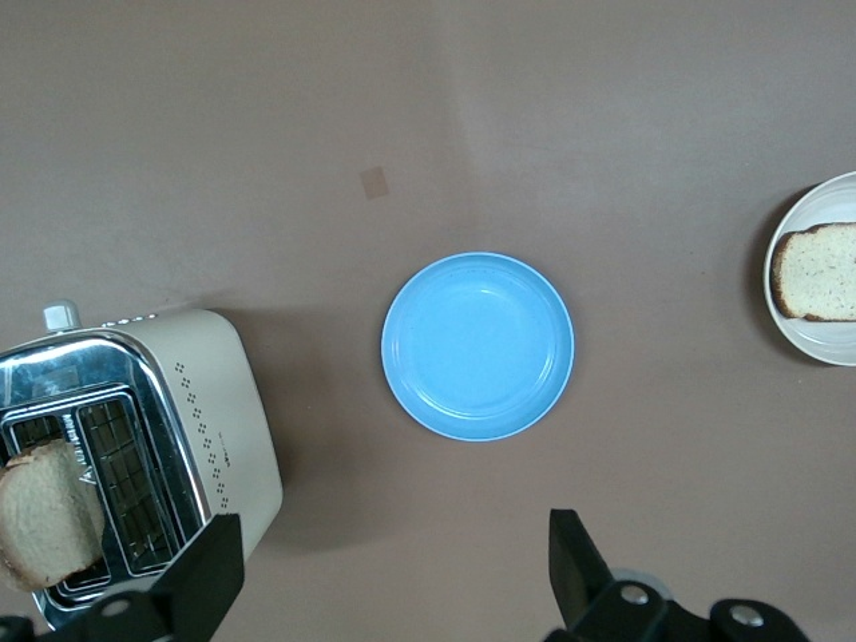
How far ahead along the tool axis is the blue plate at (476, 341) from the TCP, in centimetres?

38.6 centimetres

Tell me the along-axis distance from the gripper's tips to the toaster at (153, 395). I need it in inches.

8.6 inches

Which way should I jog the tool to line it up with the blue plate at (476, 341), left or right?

Right

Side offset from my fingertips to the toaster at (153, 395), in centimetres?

19.7 centimetres to the left

